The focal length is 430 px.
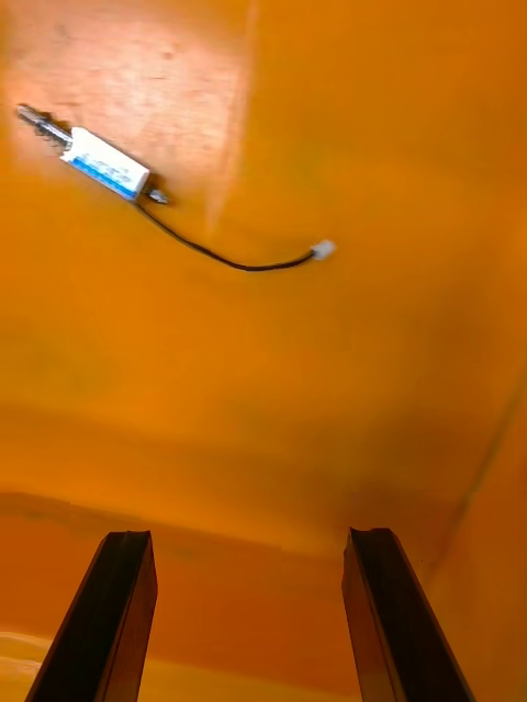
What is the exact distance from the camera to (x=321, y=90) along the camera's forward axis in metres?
0.16

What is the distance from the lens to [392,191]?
169 mm

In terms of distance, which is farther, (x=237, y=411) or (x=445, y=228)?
(x=237, y=411)

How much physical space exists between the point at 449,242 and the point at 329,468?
11.7 cm

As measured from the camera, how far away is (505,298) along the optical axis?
181 mm

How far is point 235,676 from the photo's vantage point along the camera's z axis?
0.17 m

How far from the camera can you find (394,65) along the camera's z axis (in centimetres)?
15.5

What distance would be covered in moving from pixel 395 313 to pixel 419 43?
0.329 feet

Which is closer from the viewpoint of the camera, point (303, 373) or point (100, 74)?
point (100, 74)

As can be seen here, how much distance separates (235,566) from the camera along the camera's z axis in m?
0.21

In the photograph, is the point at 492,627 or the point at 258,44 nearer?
the point at 258,44

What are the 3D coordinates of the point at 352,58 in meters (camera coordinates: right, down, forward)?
(0.036, -0.103, 0.155)

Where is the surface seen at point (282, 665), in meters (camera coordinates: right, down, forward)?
(0.012, 0.134, 0.176)

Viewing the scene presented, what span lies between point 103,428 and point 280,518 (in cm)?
10.0

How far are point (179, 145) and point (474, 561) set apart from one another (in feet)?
0.73

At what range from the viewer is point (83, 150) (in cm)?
15.4

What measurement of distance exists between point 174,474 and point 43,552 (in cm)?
6.8

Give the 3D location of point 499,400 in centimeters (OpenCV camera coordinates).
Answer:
(11.2, 2.8, 19.6)

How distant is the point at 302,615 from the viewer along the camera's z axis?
198mm

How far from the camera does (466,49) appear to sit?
0.15 metres

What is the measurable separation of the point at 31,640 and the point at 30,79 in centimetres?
21.4
